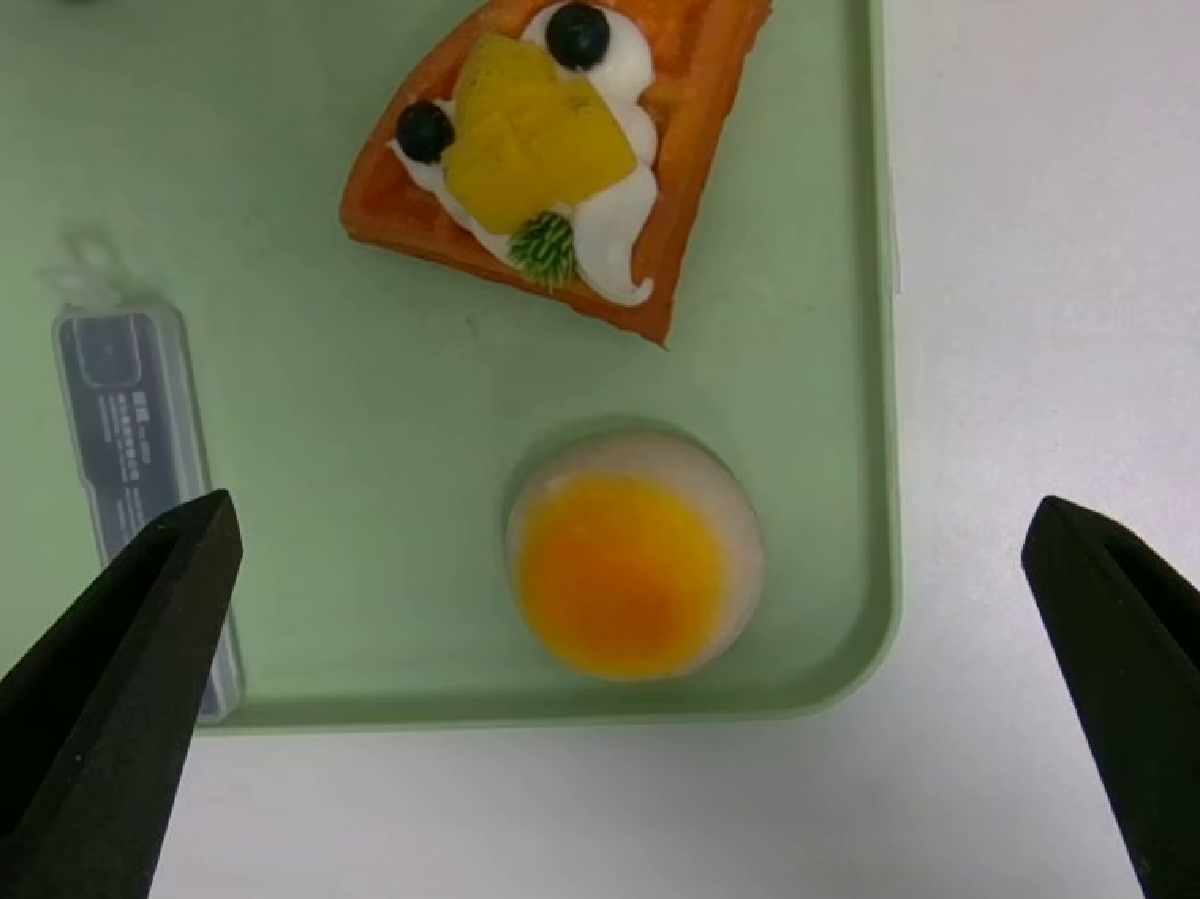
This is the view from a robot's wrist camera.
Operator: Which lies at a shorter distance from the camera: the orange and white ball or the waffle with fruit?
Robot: The waffle with fruit.
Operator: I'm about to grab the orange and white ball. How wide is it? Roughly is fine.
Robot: About 67mm.
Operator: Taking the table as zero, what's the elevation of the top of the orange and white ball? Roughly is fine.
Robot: About 35mm.
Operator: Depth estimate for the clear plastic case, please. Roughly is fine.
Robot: About 291mm.
